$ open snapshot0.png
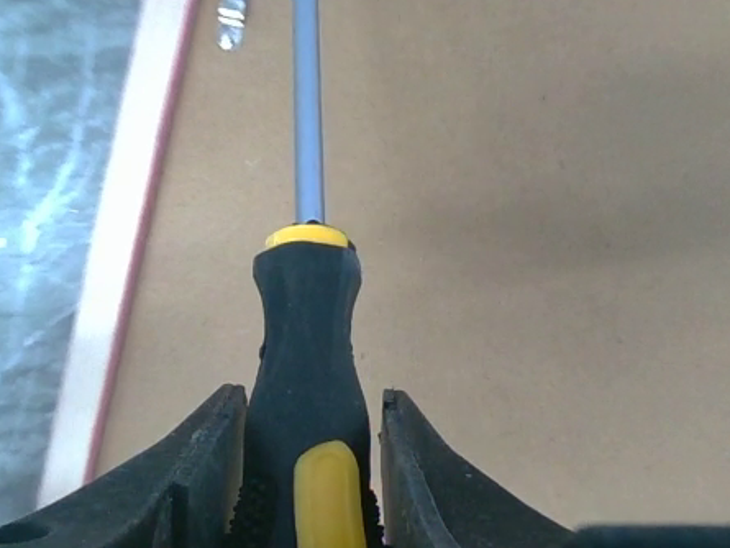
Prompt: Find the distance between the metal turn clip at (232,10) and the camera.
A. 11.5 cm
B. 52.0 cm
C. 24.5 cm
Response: C

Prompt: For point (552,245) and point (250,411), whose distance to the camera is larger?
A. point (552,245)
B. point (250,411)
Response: A

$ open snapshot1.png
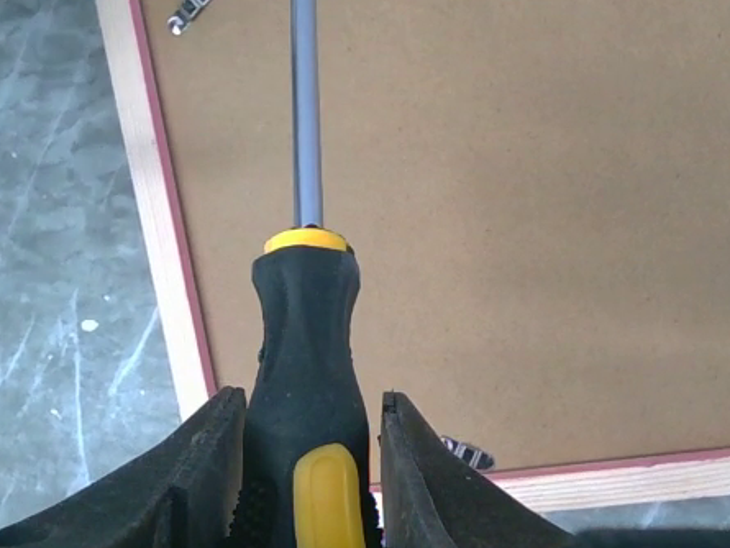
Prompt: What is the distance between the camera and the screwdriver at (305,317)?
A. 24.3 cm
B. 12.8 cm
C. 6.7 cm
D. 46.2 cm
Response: B

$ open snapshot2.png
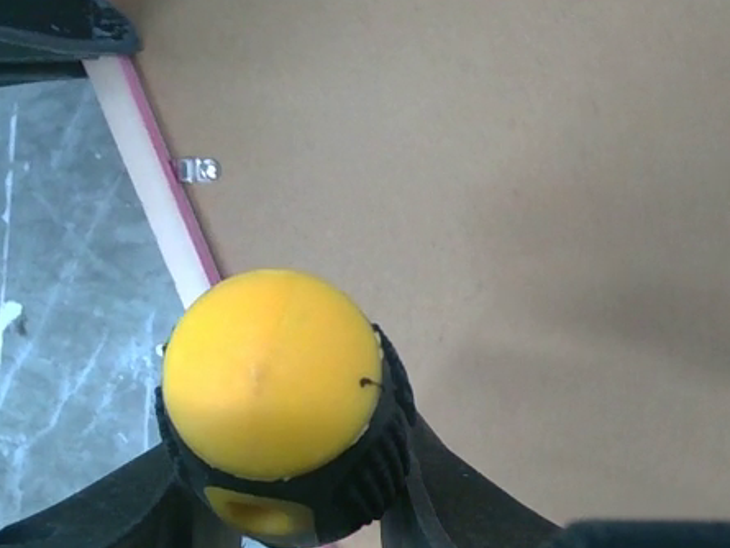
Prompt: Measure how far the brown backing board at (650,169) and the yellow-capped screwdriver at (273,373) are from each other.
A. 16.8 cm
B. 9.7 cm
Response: A

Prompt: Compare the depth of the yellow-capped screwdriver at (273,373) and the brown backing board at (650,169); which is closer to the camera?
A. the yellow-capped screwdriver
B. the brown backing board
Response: A

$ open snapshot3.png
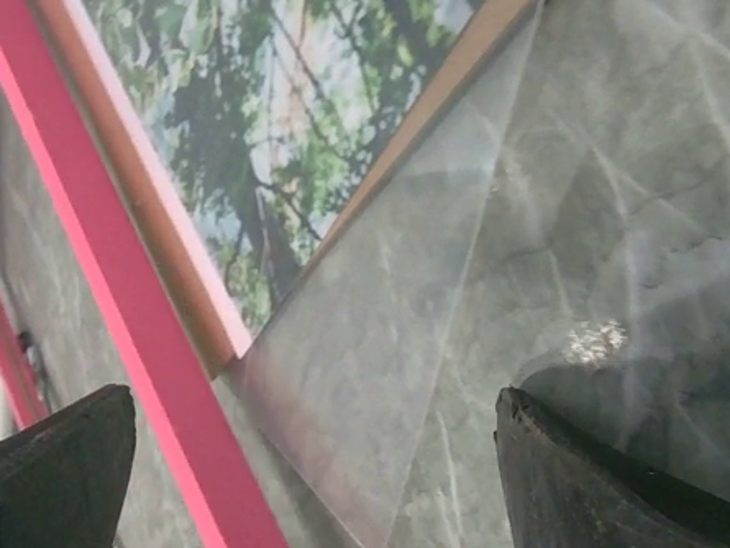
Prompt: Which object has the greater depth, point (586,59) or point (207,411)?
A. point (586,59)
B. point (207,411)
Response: B

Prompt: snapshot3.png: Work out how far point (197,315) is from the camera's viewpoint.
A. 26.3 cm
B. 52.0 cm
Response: A

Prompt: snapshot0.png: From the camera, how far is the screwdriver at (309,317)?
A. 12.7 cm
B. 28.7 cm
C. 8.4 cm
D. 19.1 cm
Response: A

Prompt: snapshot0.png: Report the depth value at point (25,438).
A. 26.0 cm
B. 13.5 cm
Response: A

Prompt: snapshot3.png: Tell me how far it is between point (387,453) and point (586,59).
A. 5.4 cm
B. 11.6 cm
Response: B

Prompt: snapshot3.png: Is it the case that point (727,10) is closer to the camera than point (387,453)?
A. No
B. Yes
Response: B

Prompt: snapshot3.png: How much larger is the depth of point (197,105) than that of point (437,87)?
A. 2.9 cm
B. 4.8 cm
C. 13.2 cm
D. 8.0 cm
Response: D

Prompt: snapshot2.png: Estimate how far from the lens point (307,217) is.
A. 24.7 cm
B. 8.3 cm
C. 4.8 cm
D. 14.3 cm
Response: A

